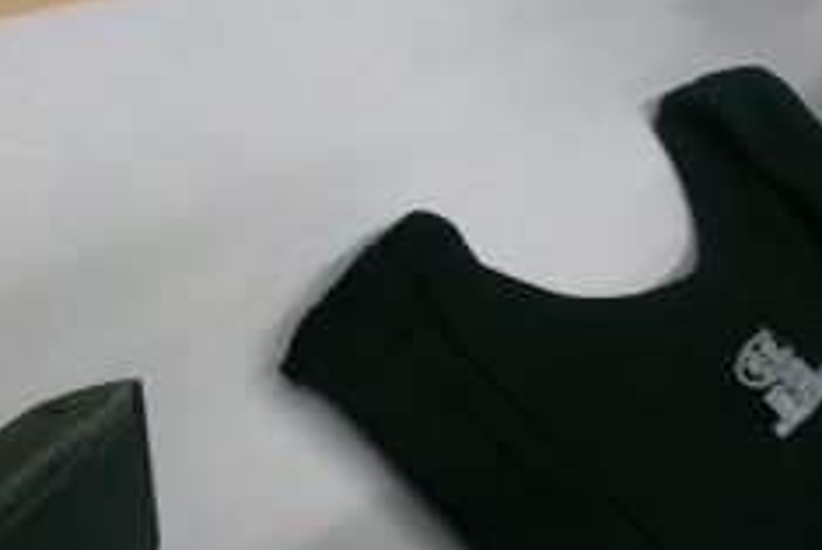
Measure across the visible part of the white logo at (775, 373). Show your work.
Real size ≈ 2.5 cm
Endpoints: (745, 343), (814, 412)
Size in pixels = √((814 - 745)² + (412 - 343)²) = 98 px
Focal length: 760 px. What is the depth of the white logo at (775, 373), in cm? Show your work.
Distance = focal length · real size / size in pixels = 760 · 2.5 / 98 = 19.4 cm
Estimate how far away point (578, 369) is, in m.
0.177
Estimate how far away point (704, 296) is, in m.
0.205
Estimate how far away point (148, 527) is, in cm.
9.1
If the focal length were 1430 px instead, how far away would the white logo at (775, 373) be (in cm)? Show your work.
Distance = focal length · real size / size in pixels = 1430 · 2.5 / 98 = 36.5 cm
